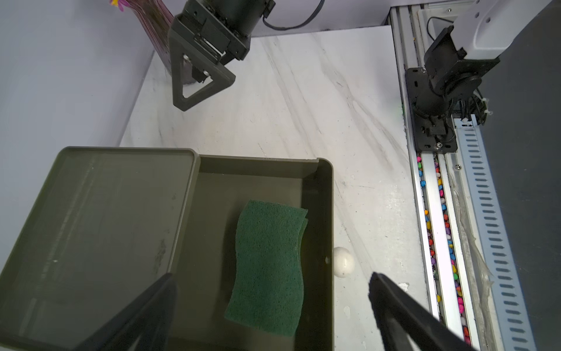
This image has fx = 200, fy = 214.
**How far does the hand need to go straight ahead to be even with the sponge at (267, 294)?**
56 mm

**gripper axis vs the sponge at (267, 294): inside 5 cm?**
no

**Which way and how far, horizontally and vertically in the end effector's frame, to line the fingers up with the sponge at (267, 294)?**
8 mm to the left, 92 mm down

